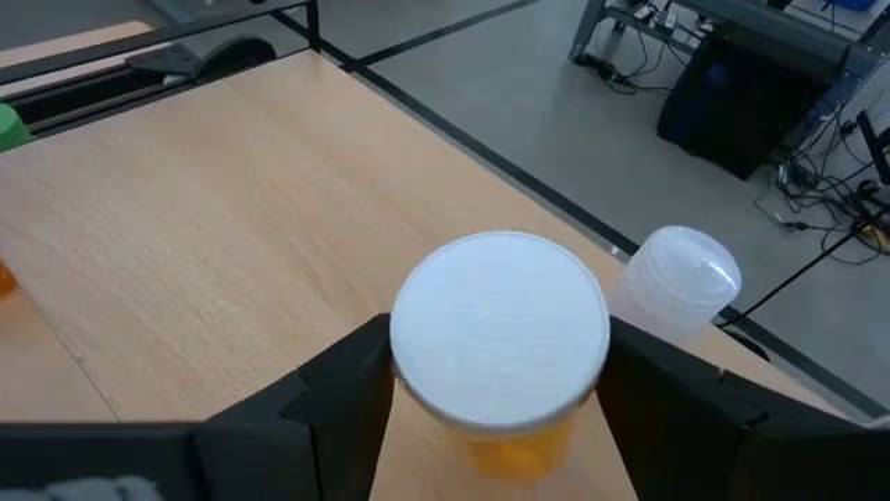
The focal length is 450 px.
Query: how far from the orange bottle at (504, 365) are the gripper tips right now
1: 22 mm
2: 42 mm
Result: 1
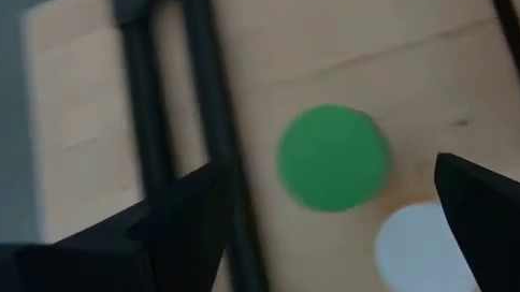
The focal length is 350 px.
Query: how far from the green-capped bottle at (334, 158) are the gripper tips right now
1: 36 mm
2: 67 mm
Result: 1
